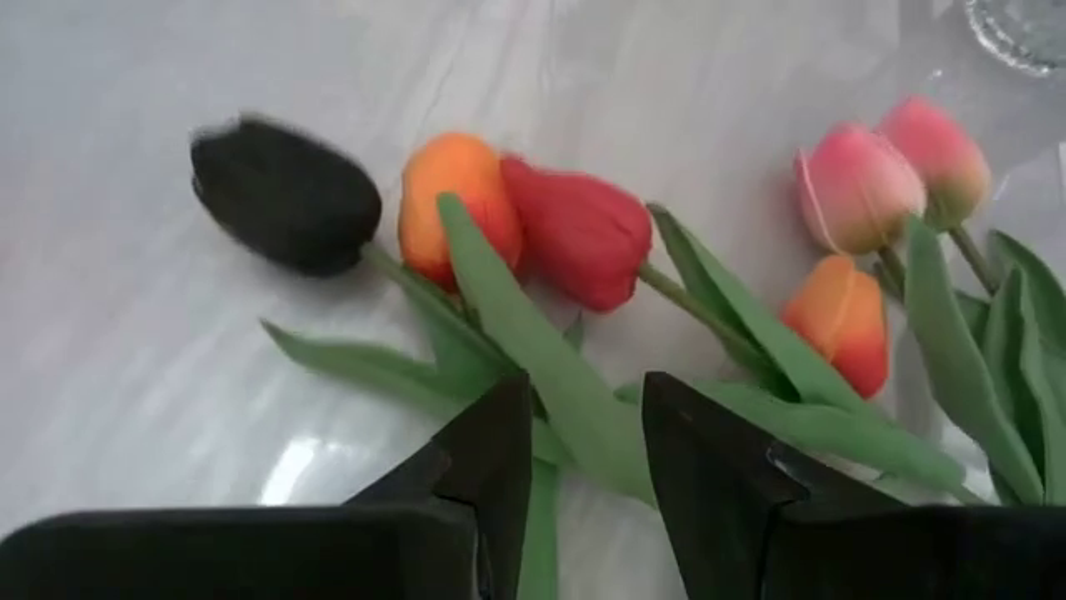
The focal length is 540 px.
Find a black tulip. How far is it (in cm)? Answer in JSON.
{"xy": [287, 194], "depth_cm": 13.5}
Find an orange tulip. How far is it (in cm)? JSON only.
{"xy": [835, 314], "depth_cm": 15.2}
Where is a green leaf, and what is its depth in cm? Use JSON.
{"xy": [960, 377], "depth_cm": 15.8}
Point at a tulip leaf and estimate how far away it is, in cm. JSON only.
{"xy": [593, 422], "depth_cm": 13.2}
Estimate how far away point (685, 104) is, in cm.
20.8
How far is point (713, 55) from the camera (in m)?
0.219
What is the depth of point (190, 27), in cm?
17.8
